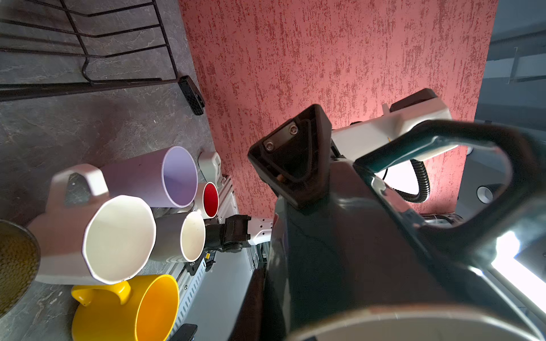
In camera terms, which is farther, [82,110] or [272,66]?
[272,66]

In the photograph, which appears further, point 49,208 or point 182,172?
point 182,172

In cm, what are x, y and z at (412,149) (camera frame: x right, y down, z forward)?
(6.7, -0.9, 9.1)

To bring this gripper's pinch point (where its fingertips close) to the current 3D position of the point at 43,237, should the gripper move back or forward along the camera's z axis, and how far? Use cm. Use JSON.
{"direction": "forward", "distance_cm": 8.3}

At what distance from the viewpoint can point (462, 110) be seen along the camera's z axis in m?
0.67

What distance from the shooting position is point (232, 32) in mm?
644

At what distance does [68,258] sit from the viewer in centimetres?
16.8

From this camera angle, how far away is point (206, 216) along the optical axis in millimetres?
448

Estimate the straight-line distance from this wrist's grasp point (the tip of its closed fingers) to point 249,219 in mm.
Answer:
455

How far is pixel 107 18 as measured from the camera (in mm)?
336

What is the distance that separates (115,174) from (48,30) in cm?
19.1

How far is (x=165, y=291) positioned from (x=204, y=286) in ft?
0.94

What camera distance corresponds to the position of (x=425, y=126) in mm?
86

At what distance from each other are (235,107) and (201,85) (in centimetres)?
14.5

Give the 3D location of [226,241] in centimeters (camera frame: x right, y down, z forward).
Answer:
(-11.5, 17.3, 49.4)

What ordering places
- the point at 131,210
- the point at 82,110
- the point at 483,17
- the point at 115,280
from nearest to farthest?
the point at 115,280, the point at 131,210, the point at 82,110, the point at 483,17

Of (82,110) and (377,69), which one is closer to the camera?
(82,110)

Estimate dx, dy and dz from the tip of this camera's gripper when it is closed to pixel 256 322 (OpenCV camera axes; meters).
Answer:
(-0.004, -0.004, -0.031)

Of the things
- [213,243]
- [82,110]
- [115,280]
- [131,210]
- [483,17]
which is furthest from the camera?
[483,17]

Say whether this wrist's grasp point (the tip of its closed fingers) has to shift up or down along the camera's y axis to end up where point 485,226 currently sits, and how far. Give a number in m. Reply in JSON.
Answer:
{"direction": "up", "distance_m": 0.035}

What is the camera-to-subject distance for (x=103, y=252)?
0.22 metres

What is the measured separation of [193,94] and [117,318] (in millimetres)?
495

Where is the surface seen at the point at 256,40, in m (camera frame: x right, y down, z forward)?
(-0.050, -0.407, 0.646)

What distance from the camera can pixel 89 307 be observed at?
0.24 metres

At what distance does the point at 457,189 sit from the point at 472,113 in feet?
0.95

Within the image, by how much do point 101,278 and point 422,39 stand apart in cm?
91.0

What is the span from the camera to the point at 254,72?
2.241 ft
